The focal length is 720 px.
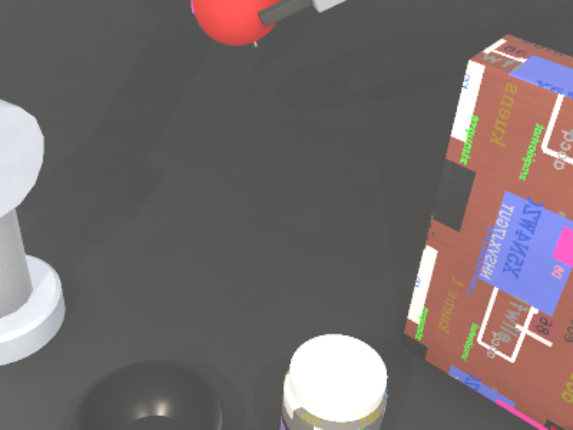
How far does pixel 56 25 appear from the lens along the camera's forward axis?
1.146 metres

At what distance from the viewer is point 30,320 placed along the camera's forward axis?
2.011 feet

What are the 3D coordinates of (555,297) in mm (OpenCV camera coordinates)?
(197, 60, 527)

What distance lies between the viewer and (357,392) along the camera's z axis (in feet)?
1.555

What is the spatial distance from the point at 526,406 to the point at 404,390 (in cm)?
10.0

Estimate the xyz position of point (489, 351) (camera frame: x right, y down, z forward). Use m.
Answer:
(0.168, 0.113, 0.594)

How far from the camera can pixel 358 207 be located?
0.823 metres

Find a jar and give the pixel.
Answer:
[331, 419]

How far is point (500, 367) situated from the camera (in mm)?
594

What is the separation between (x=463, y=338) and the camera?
0.607 m

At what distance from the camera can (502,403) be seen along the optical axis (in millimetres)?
612

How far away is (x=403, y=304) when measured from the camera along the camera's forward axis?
2.310 feet
